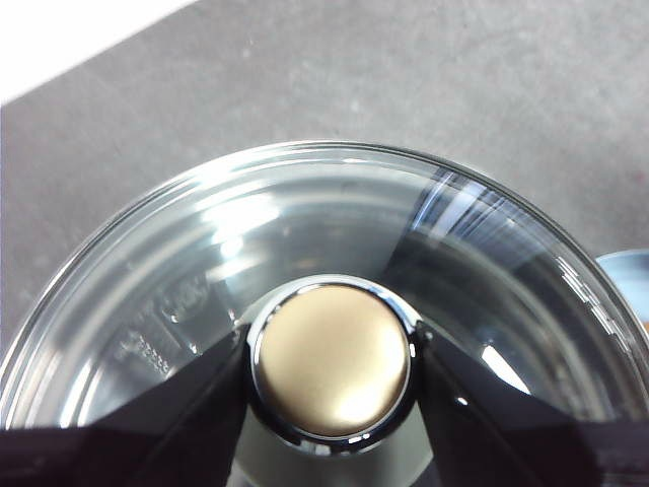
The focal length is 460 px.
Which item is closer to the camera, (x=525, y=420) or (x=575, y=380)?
(x=525, y=420)

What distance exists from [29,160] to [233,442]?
43.9cm

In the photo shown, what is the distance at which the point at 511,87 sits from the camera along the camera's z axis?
0.471m

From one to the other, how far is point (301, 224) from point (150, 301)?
0.215 feet

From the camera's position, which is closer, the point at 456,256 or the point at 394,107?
the point at 456,256

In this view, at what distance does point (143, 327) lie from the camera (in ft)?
0.572

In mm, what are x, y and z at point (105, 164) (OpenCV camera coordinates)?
(-209, -73, 429)

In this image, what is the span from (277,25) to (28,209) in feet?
1.088

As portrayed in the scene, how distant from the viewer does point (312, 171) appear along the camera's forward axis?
188 millimetres

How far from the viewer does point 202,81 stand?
49.0 cm

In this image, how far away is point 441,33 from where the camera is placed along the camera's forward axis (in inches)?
20.64

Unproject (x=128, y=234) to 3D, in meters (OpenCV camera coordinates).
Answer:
(-0.076, -0.003, 0.172)

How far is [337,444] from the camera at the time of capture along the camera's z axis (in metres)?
0.101

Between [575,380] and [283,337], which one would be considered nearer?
[283,337]

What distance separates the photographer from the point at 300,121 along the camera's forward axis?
0.454m

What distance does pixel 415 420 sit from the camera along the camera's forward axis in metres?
0.126

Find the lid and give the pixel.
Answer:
[335,269]

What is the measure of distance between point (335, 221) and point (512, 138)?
310 millimetres
